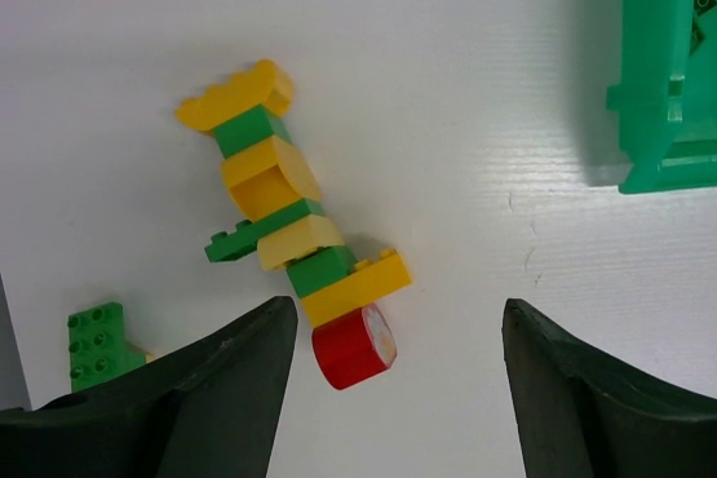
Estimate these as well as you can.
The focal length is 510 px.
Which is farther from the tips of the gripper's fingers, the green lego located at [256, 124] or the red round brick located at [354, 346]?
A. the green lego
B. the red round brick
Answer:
A
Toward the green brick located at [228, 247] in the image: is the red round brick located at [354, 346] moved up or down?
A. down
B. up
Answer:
B
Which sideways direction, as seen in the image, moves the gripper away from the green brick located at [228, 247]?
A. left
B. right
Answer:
B
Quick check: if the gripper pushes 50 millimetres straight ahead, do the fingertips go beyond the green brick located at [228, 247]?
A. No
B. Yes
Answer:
A
